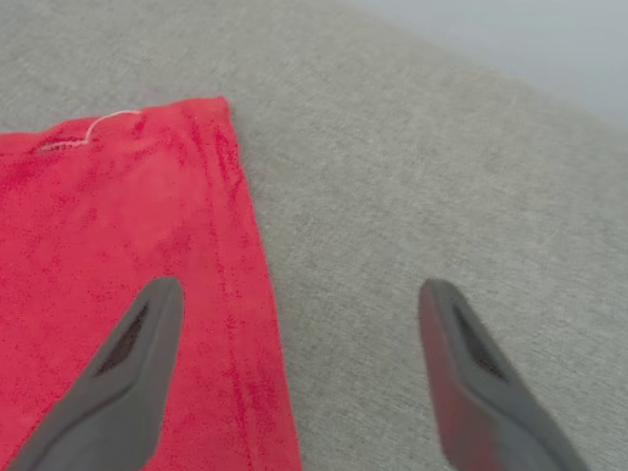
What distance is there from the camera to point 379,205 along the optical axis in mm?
257

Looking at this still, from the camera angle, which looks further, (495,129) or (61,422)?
(495,129)

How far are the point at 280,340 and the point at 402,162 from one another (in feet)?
0.326

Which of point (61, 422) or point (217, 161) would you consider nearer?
point (61, 422)

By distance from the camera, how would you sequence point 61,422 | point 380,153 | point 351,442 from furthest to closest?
1. point 380,153
2. point 351,442
3. point 61,422

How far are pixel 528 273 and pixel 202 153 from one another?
0.477ft

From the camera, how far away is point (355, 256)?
0.245 m

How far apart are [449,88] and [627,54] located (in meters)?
0.227

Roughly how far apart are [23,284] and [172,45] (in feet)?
0.418

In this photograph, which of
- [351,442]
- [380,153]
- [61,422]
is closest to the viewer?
[61,422]

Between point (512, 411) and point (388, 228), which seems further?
point (388, 228)

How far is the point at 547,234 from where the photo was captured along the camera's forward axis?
0.886 feet

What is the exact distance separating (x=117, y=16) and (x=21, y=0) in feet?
0.149

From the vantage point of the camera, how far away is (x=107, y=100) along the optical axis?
254mm

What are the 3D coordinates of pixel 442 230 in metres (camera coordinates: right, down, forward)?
(0.054, -0.002, 0.258)

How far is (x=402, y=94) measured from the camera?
291 millimetres

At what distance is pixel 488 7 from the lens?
1.503ft

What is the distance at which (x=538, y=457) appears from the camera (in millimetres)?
76

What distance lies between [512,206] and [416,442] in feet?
0.373

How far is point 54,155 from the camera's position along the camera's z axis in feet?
0.779

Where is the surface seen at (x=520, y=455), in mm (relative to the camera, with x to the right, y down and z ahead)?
(25, 27, 77)

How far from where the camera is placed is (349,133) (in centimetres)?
27.2

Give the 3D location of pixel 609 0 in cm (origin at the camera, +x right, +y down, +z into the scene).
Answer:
(20.6, -16.4, 41.4)
